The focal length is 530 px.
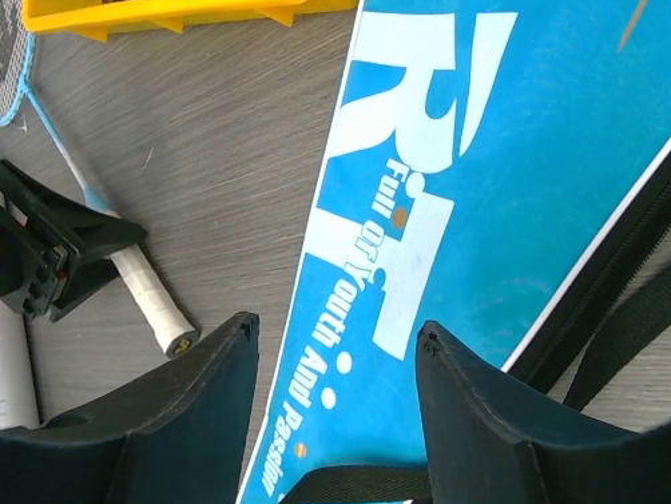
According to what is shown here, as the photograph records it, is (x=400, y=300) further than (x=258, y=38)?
No

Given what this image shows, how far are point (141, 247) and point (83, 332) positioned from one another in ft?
0.477

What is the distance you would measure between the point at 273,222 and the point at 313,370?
0.114 m

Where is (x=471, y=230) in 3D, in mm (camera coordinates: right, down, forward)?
(63, -10, 244)

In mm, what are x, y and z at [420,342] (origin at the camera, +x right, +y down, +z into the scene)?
(23, 25, 140)

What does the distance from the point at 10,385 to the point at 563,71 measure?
0.644 meters

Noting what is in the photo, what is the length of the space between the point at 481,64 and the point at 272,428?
0.795 ft

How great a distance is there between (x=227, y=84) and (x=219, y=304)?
0.167 metres

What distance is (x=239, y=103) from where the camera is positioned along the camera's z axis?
391mm

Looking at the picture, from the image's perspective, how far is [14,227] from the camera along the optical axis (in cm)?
39.2

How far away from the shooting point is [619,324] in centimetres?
22.8

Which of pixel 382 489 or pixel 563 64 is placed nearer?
pixel 563 64

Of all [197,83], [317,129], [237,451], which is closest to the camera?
[237,451]

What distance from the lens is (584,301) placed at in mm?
221

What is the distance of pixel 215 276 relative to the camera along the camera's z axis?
1.342ft

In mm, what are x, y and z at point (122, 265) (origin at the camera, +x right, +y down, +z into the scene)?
(-182, 12, 449)

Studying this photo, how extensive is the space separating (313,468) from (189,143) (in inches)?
10.75

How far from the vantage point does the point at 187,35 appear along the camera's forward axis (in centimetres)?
43.1

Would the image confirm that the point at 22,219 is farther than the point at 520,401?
Yes

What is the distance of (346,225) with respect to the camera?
0.995 feet

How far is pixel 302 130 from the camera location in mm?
351

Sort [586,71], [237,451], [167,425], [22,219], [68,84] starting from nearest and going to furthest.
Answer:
[167,425], [237,451], [586,71], [68,84], [22,219]

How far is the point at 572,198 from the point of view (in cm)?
21.5
